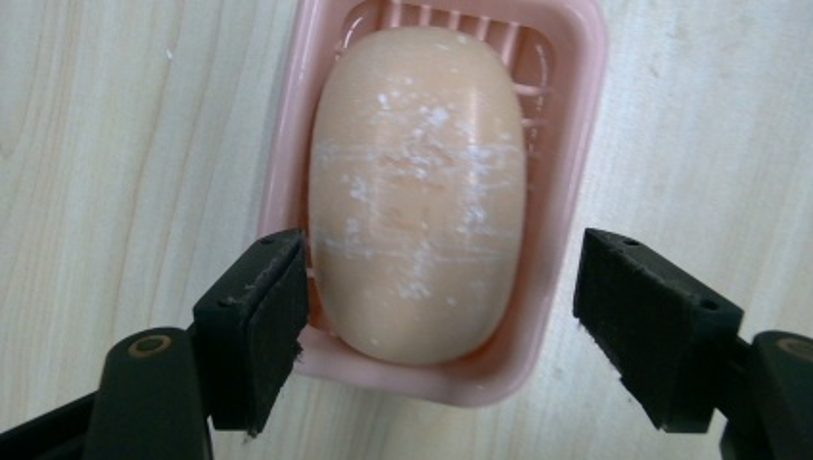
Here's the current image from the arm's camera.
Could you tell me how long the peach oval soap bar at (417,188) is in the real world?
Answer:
about 8.9 centimetres
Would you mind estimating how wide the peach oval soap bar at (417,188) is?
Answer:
about 5.6 centimetres
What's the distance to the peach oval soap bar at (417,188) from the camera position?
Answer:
about 10.2 centimetres
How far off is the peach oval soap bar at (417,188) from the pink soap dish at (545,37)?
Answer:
about 6.6 centimetres
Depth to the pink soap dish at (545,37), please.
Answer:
about 12.5 centimetres
